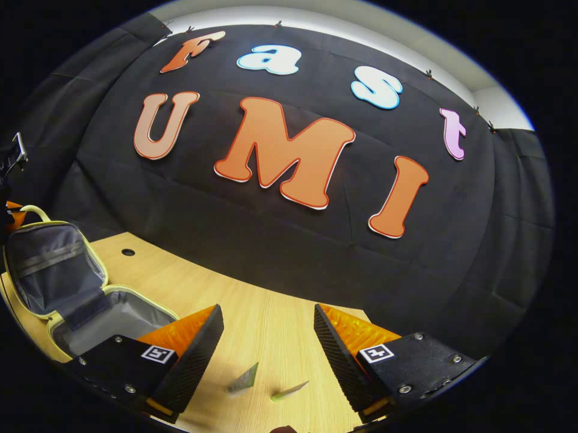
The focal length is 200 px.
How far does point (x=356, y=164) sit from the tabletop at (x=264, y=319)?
roughly 608 mm
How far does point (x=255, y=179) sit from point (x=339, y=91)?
roughly 457 mm
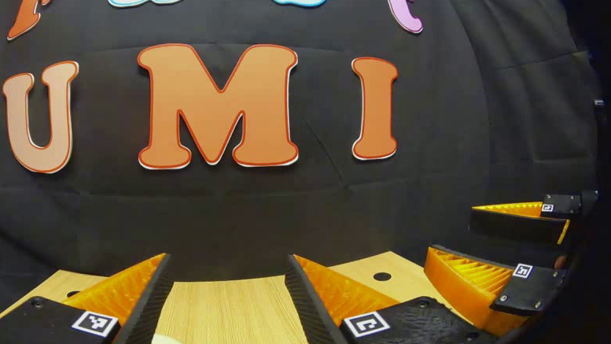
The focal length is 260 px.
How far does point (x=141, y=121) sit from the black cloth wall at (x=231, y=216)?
roughly 349 mm
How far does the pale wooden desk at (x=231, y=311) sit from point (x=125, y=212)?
roughly 401 mm
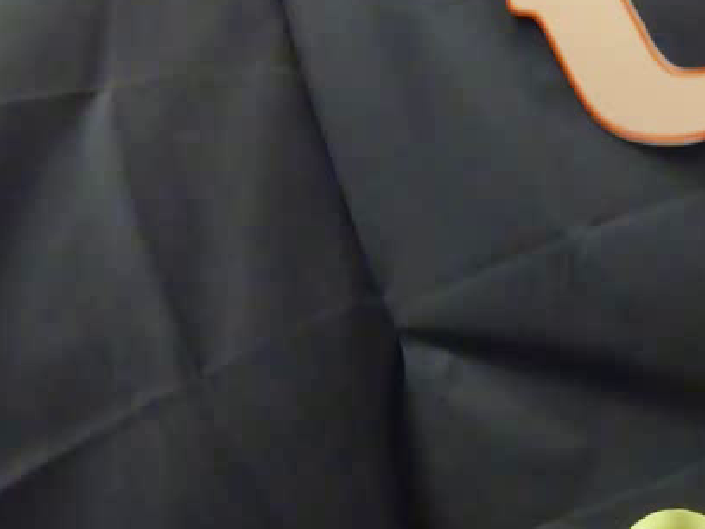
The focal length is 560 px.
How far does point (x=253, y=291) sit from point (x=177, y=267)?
roughly 111 mm
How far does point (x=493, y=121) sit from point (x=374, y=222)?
roughly 263 mm
